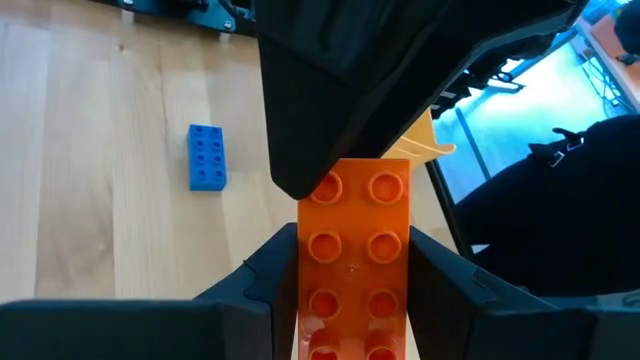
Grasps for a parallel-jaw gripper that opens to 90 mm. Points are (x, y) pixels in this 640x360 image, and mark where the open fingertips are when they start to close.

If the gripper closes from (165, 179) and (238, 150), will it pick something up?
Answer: Yes

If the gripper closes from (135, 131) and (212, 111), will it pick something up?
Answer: No

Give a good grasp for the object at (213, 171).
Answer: [[175, 158], [231, 162]]

